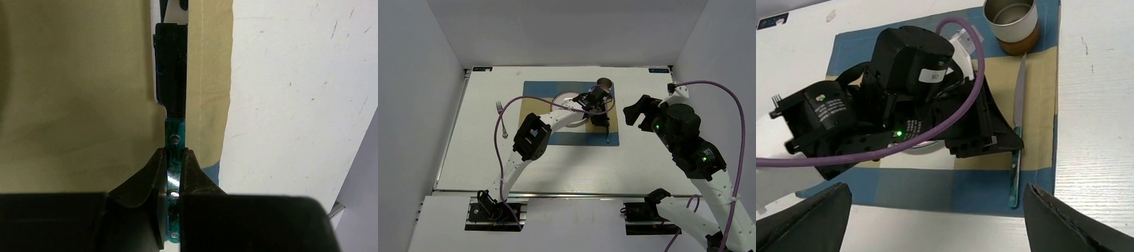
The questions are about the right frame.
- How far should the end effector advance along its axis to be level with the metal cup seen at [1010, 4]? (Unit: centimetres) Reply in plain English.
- It's 42.3 centimetres.
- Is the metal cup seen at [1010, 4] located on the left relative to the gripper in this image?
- no
